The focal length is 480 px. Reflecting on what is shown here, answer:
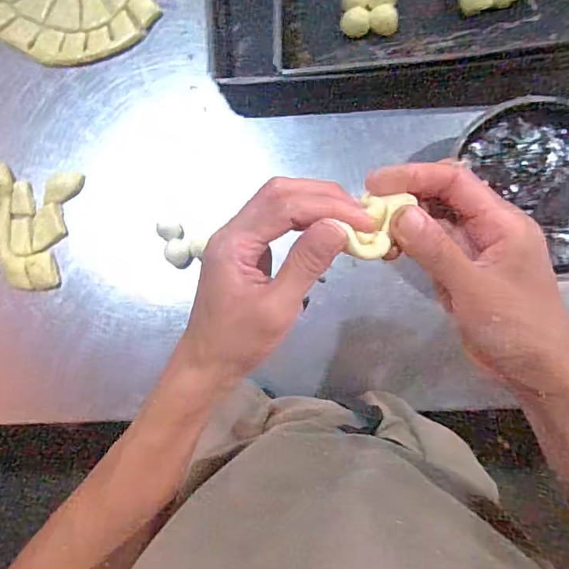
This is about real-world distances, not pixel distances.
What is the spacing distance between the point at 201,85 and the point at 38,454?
465 millimetres

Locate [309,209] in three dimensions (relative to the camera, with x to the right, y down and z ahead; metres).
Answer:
(0.013, -0.042, 0.268)

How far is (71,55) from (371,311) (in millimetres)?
512

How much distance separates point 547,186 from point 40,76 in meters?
0.633

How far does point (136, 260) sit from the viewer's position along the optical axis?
608 millimetres

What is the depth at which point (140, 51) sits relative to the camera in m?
0.609

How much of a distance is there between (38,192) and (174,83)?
0.229 meters

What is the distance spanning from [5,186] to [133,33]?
26.5 cm

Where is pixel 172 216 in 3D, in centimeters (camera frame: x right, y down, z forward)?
(-14.9, -8.9, 61.7)

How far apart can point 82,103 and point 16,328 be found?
0.983 feet

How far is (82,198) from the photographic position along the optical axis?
23.78 inches

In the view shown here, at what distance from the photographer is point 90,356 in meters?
0.582

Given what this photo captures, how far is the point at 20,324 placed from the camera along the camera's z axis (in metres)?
0.573

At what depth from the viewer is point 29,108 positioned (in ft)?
1.930

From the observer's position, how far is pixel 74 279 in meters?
0.597

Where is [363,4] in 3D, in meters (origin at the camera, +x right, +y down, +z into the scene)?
(0.096, -0.344, 0.575)

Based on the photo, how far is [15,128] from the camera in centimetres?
59.1

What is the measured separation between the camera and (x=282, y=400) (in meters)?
0.507
